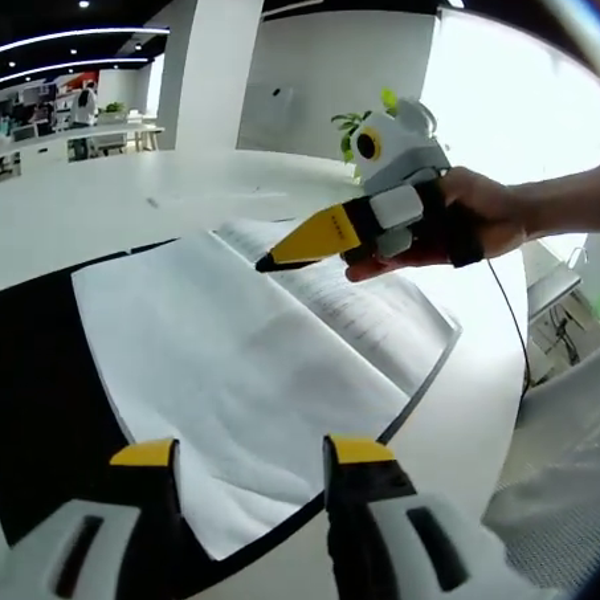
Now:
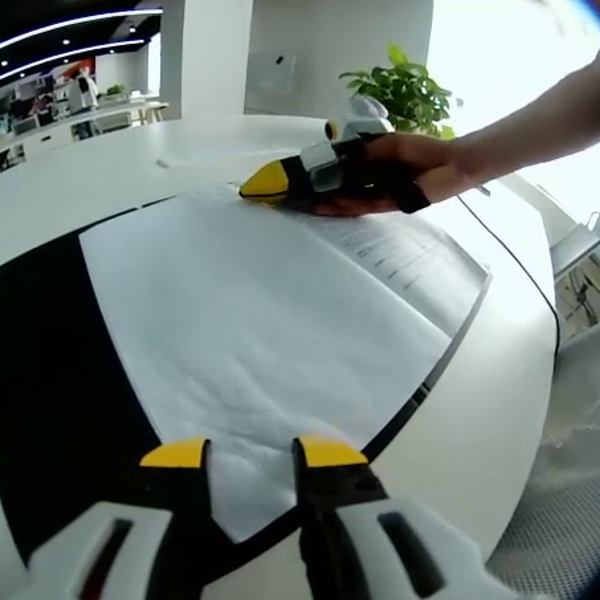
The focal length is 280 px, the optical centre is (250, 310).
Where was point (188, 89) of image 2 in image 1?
[185, 116]
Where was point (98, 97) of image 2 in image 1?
[97, 112]
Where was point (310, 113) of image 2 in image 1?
[302, 151]
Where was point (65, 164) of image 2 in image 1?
[60, 188]
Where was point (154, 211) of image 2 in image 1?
[143, 258]
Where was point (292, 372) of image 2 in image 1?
[260, 426]
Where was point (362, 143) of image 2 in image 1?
moved
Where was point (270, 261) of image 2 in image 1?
[248, 320]
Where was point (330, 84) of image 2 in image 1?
[322, 124]
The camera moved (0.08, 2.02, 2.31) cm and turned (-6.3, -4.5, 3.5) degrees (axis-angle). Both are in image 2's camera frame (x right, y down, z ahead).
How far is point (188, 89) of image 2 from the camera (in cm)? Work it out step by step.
Same point in image 1: (185, 116)
Lens distortion: too large to triangulate
Estimated depth: about 197.4 cm
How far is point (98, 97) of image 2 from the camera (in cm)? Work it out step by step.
Same point in image 1: (97, 112)
Lens distortion: too large to triangulate
Estimated depth: about 291.6 cm
